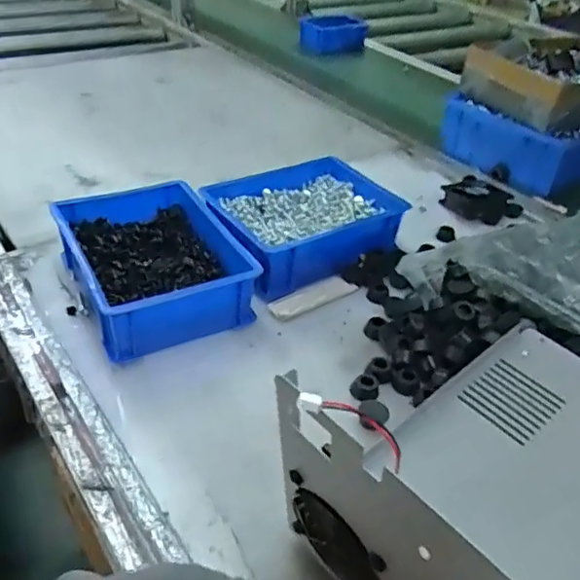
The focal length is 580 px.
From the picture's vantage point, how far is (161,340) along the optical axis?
52.2 cm

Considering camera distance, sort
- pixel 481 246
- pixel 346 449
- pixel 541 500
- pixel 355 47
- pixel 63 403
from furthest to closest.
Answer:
1. pixel 355 47
2. pixel 481 246
3. pixel 63 403
4. pixel 541 500
5. pixel 346 449

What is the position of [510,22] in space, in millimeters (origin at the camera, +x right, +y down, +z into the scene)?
(653, -792, 1729)

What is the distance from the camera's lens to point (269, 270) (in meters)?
0.57

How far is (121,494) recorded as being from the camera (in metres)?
0.40

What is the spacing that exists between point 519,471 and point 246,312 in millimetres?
268

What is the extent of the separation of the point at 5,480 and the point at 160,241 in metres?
0.95

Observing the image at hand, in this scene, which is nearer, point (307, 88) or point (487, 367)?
point (487, 367)

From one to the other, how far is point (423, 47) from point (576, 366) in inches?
52.07

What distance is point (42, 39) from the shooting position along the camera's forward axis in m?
1.40

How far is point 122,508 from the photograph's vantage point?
1.301ft

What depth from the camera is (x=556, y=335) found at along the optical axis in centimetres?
51.1

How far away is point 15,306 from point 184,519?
28.8cm

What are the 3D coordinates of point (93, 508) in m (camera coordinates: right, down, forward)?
(-0.133, 0.148, 0.396)

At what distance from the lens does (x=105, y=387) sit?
0.48 meters

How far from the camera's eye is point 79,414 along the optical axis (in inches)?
18.29

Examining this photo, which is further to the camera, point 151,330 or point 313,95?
point 313,95

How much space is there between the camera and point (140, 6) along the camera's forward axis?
5.154 ft

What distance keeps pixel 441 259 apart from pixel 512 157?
0.35 metres

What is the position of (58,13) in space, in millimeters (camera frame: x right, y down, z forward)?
(-608, -728, 1534)

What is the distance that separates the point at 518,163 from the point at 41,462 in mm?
1151

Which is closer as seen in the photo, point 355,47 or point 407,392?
point 407,392

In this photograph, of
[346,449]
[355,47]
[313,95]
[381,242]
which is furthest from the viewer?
[355,47]
